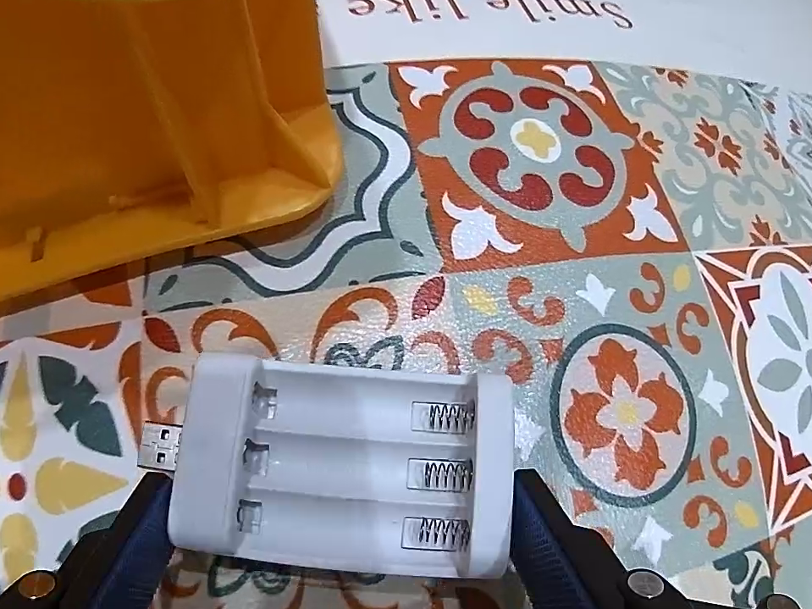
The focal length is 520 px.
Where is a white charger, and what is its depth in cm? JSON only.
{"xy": [336, 467], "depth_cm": 11.5}
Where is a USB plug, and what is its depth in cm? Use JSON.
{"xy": [162, 445], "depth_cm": 12.9}
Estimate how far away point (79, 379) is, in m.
0.15
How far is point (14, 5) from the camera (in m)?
0.07
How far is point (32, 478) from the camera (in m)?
0.14
